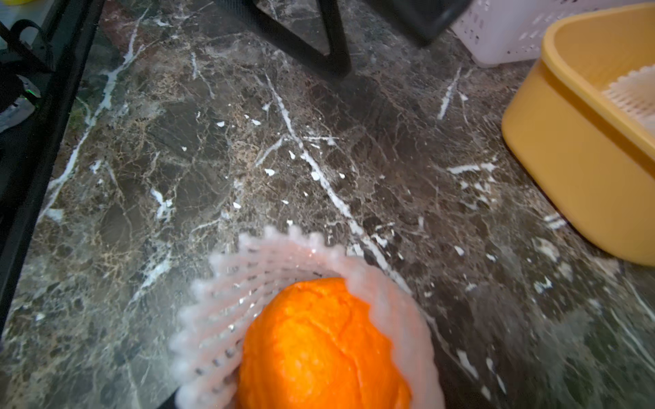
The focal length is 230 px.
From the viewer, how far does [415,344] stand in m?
0.077

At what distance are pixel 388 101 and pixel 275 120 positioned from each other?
109 millimetres

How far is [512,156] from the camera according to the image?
0.618ft

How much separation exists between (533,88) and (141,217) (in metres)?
0.283

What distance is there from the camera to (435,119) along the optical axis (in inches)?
8.17

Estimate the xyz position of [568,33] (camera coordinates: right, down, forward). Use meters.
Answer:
(0.170, -0.116, 0.160)

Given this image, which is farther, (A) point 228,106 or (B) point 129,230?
(A) point 228,106

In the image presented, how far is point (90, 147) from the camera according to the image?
0.630 feet

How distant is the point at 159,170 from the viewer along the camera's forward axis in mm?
181

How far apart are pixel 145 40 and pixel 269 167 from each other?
0.780ft

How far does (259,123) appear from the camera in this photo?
0.205 metres

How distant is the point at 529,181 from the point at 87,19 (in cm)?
50.7

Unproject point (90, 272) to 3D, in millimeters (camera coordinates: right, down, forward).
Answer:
(-149, 36, 145)

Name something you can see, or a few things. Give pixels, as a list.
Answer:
- round orange (318, 347)

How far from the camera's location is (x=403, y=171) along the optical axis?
181 millimetres

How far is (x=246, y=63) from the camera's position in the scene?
0.245m

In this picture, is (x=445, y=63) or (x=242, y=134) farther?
(x=445, y=63)

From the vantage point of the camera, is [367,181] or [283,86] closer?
[367,181]
